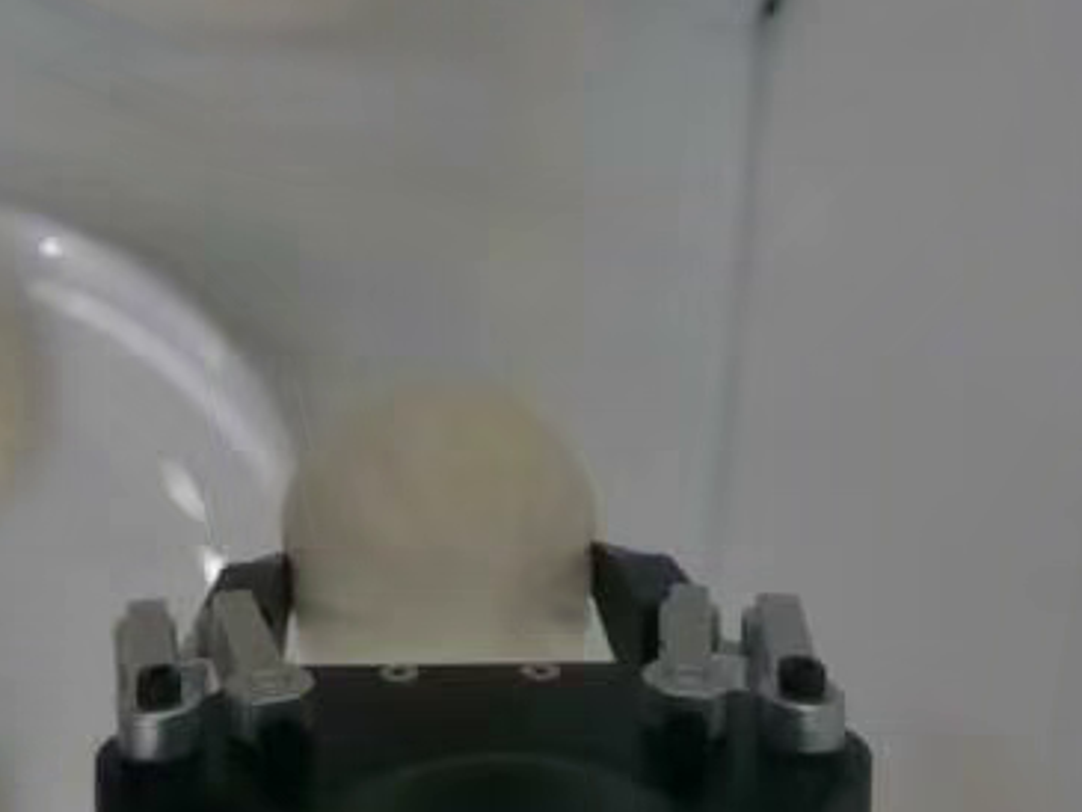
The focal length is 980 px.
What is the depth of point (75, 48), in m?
0.361
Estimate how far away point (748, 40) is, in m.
0.483
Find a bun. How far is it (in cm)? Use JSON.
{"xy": [440, 508], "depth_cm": 21.9}
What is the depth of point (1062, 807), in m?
0.436
